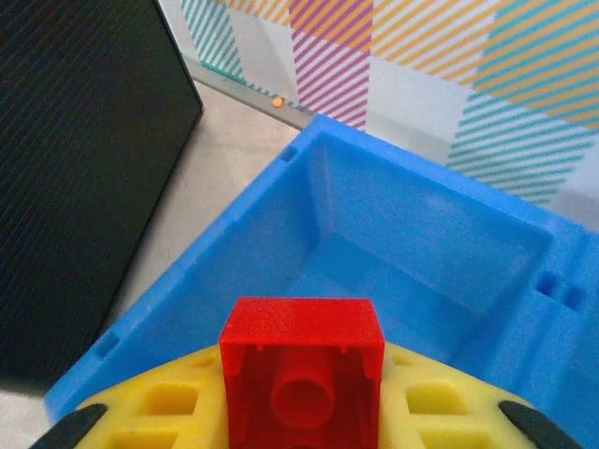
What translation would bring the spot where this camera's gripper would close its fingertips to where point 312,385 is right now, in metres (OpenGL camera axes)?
(0.002, 0.003, 0.020)

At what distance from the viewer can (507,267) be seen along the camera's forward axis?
0.196 meters

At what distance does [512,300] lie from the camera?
17.0cm

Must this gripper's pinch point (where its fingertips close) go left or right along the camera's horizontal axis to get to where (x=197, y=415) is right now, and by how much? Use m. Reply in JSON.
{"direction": "left", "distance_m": 0.018}

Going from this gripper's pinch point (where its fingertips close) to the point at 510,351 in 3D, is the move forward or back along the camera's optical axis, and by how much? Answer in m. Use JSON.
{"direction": "forward", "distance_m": 0.051}

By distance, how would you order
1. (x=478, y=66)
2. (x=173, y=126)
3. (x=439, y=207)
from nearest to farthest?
(x=439, y=207) → (x=478, y=66) → (x=173, y=126)

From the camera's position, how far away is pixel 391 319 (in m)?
0.263

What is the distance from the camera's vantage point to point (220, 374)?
74mm

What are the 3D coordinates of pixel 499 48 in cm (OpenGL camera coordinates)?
(13.3, 11.6, -23.8)

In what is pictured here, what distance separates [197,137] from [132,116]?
11.5cm

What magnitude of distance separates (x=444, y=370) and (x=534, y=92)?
0.800 feet

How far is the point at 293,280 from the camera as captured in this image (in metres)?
0.287

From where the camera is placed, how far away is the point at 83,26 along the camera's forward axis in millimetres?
228

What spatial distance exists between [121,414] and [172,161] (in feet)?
1.017

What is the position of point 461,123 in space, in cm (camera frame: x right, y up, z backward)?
(13.6, 8.4, -29.7)

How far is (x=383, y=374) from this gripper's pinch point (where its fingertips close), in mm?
26

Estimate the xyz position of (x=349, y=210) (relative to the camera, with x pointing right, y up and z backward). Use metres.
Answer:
(0.039, 0.011, -0.262)

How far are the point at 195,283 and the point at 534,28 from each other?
0.246m

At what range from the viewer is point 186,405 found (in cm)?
7.1

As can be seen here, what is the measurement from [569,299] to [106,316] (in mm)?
290

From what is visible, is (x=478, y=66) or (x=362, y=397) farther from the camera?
(x=478, y=66)

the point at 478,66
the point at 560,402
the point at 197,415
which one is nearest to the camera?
the point at 197,415

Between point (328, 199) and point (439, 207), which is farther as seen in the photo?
point (328, 199)

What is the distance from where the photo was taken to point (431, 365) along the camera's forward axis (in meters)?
0.077

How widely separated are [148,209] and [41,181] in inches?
4.21

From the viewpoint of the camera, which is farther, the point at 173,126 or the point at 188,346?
the point at 173,126

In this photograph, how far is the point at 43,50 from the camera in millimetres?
204
